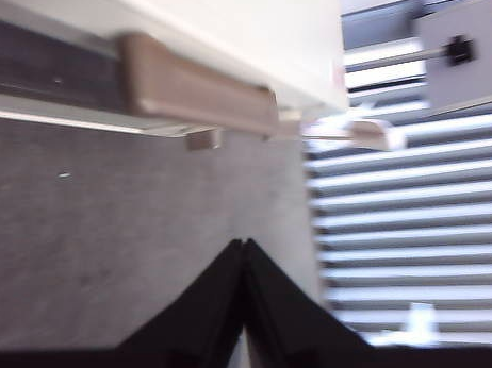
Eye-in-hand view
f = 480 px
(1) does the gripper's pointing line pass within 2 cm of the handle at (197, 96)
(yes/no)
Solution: No
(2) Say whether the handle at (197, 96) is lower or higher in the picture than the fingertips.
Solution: Higher.
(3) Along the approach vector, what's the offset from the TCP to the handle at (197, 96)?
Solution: Approximately 8.4 cm.
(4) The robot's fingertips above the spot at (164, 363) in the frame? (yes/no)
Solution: Yes.
